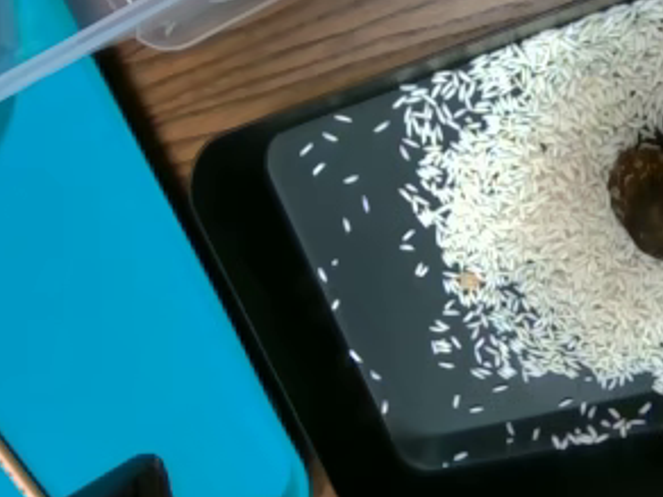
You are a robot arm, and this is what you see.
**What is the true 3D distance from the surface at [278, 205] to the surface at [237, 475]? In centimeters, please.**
14.9

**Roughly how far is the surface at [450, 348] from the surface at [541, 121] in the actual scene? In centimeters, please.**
10.4

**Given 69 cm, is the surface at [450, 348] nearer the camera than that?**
Yep.

